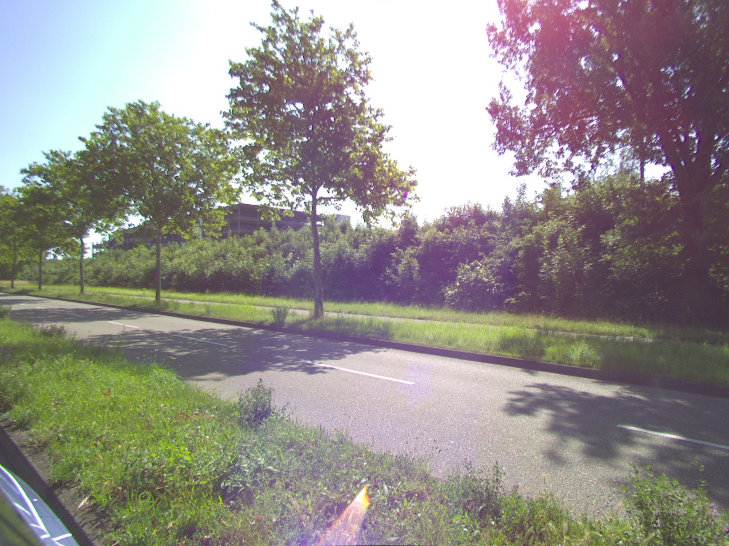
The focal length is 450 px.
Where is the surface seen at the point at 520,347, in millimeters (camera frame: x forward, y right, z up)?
(9694, 3375, -1575)

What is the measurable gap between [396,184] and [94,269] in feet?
241

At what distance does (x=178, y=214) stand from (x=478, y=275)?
16.0 meters

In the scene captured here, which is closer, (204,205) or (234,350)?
(234,350)

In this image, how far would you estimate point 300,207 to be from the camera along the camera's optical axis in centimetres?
2020

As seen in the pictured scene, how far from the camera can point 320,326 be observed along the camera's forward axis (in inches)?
568

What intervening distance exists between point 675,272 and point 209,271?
1467 inches

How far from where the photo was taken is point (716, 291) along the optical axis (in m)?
18.0

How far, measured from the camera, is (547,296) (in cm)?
2205

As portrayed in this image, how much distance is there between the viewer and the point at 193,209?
24116 millimetres

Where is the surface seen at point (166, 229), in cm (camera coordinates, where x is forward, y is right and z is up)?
(2596, -1107, 237)

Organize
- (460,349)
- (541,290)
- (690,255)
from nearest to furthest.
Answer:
1. (460,349)
2. (690,255)
3. (541,290)

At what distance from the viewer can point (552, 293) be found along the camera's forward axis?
21.7 m

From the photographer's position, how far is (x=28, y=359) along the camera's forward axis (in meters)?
6.64

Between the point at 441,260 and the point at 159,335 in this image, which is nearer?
the point at 159,335

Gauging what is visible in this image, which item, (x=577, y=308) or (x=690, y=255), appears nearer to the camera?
(x=690, y=255)

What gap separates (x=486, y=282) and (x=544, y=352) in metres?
14.1

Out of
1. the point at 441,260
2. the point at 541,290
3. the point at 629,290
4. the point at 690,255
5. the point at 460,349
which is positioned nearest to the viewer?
the point at 460,349

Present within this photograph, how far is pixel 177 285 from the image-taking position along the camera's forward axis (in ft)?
162

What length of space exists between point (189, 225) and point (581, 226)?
22.7 metres

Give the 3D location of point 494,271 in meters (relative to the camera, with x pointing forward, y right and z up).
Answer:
(25.00, 7.23, 0.08)

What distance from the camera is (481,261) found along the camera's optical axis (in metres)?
27.6

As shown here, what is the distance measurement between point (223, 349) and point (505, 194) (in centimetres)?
2440
